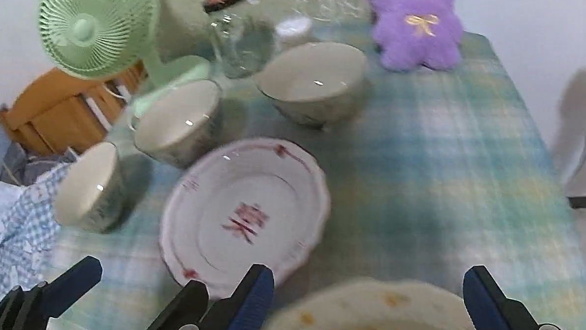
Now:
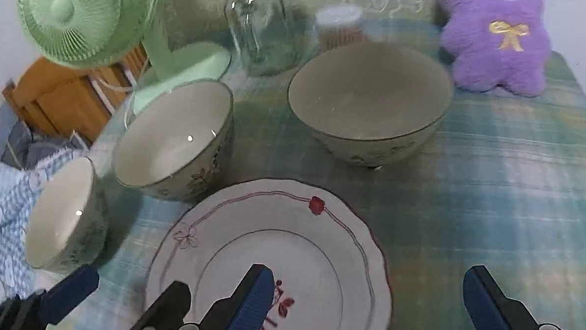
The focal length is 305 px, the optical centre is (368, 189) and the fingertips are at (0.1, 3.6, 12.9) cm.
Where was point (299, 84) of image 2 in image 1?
[267, 75]
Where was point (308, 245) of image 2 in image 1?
[276, 179]
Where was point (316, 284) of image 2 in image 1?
[281, 202]
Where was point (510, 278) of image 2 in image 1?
[422, 190]
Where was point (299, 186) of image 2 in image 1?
[269, 140]
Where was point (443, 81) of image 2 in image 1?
[374, 66]
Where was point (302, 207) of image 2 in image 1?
[272, 154]
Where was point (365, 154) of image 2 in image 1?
[310, 113]
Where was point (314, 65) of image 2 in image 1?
[278, 62]
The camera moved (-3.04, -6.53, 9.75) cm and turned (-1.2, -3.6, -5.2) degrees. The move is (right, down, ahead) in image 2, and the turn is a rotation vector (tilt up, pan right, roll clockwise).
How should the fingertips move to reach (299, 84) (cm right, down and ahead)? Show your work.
Match in image 1: (267, 75)
Lens distortion: too large to triangulate
Depth by eye ≈ 23.1 cm
Right of the camera ≈ -5.5 cm
Down from the camera ≈ -8.5 cm
From the fingertips = (right, down, depth) − fingertips = (-5.5, -8.5, 23.1) − (0.1, 3.6, 12.9) = (-5.6, -12.1, 10.2) cm
Between the fingers? no
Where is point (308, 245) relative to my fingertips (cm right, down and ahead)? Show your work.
Match in image 1: (276, 179)
Lens distortion: small
Without the rotation = (276, 179) rotated by (1.2, 3.6, 5.2) degrees = (298, 166)
Parallax in y = 166 − 245 = -79 px
Pixels from centre = 166 − 189 = -23 px
Depth = (focal length × move down − pixels from centre × move ahead) ÷ parallax = (305 × (-6.53) − (-23) × 9.75) ÷ (-79) = (-1991.65 − (-224.25)) ÷ (-79) = -1767.4 ÷ (-79) = 22.4 cm
Right of the camera = (x − centre x) × depth ÷ focal length = (308 − 368) × 22.4 ÷ 305 = -4.4 cm
Down from the camera = (y − centre y) × depth ÷ focal length = (245 − 189) × 22.4 ÷ 305 = 4.1 cm
From the fingertips = (right, down, depth) − fingertips = (-4.4, 4.1, 22.4) − (0.1, 3.6, 12.9) = (-4.5, 0.5, 9.5) cm
Between the fingers? no
